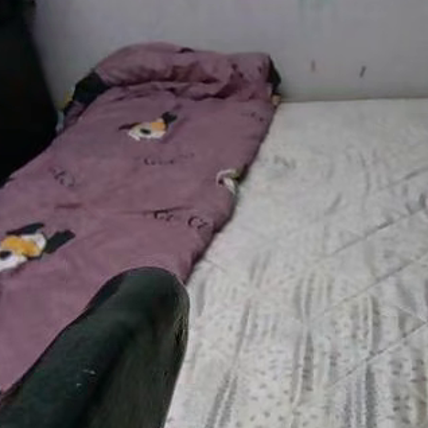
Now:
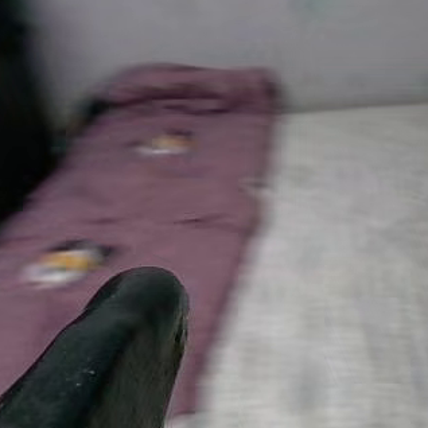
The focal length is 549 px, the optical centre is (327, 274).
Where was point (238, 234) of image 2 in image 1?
[200, 229]
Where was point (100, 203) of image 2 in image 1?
[72, 187]
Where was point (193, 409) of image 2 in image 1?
hidden
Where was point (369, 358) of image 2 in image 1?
[305, 374]
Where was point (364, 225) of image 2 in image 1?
[335, 227]
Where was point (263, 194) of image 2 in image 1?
[236, 187]
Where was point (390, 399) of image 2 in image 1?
[317, 421]
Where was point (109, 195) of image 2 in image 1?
[83, 179]
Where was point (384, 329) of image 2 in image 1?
[328, 342]
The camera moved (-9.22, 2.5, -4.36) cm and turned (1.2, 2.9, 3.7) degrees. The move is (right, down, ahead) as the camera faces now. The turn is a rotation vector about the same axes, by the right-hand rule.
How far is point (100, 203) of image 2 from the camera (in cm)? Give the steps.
Same point in image 1: (72, 187)
Lens distortion: small
With the camera's turn undone = (72, 187) rotated by (-1.2, -2.9, -3.7) degrees = (33, 215)
Disparity in x = 33 - 100 = -67 px
Pixels from centre = 33 - 327 = -294 px
Depth = (focal length * move right - pixels from centre * move ahead) / disparity = (549 * (-9.22) - (-294) * (-4.36)) / (-67) = (-5061.78 - 1281.84) / (-67) = -6343.62 / (-67) = 94.7 cm
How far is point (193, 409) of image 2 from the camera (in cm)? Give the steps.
Same point in image 1: hidden, so can't triangulate
Depth: about 56.8 cm
